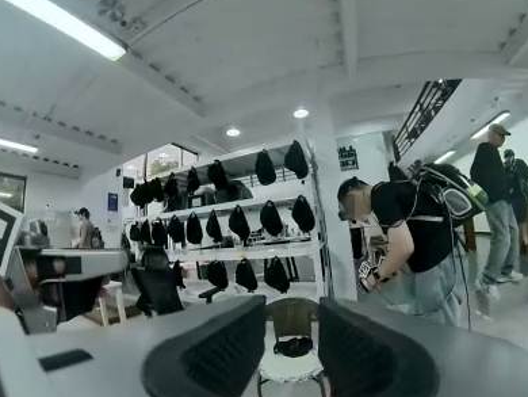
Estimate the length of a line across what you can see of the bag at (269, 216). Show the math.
True size ≈ 23.7 cm
Opposite edges: (264, 205), (277, 235)
Size in pixels = √((277 − 264)² + (235 − 205)²) = 33 px
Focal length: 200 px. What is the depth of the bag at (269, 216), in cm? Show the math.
Distance from the camera = focal length × true size / size in pixels = 200 × 23.7 / 33 = 143.6 cm
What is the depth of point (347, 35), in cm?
145.2
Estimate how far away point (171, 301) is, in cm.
129.3
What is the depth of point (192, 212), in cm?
168.3
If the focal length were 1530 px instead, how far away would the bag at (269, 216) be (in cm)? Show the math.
Distance from the camera = focal length × true size / size in pixels = 1530 × 23.7 / 33 = 1098.8 cm
